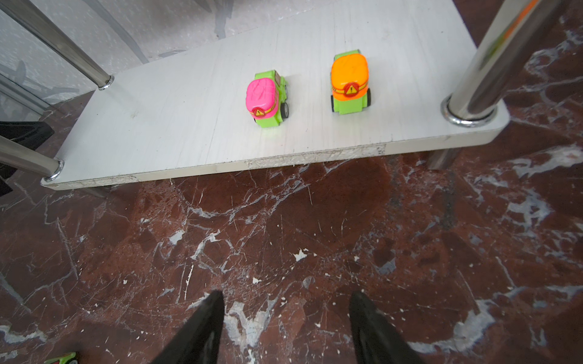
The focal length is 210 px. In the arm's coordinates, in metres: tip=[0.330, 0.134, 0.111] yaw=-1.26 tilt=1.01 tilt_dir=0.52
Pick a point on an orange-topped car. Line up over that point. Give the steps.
Orange-topped car: at (349, 84)
Where the gripper would land: (318, 302)
Error right in the image ~ 0.050 m
Error up in the image ~ 0.123 m
Image right, in the arm's axes = (cos(yaw), sin(yaw)) = (cos(-1.26), sin(-1.26)) = (0.306, -0.952)
Image up, in the arm's axes = (-sin(yaw), cos(yaw)) = (0.952, 0.306)
Move = error right * image right + error up * image up = 0.050 * (0.306, -0.952) + 0.123 * (0.952, 0.306) = (0.132, -0.010) m
Target = tip + move = (0.330, 0.134) + (0.132, -0.010) = (0.462, 0.124) m
Length of the move = sqrt(0.132**2 + (-0.010)**2) = 0.132 m
Lined up before the move (within 0.02 m)? 0.132 >= 0.02, so no
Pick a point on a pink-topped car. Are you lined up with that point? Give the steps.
Pink-topped car: at (266, 97)
Where the gripper would land: (318, 302)
Error right in the image ~ -0.012 m
Error up in the image ~ 0.134 m
Image right, in the arm's axes = (cos(yaw), sin(yaw)) = (cos(-1.26), sin(-1.26)) = (0.306, -0.952)
Image up, in the arm's axes = (-sin(yaw), cos(yaw)) = (0.952, 0.306)
Move = error right * image right + error up * image up = -0.012 * (0.306, -0.952) + 0.134 * (0.952, 0.306) = (0.124, 0.052) m
Target = tip + move = (0.330, 0.134) + (0.124, 0.052) = (0.454, 0.186) m
Length of the move = sqrt(0.124**2 + 0.052**2) = 0.134 m
Lined up (within 0.02 m)? 0.134 >= 0.02, so no
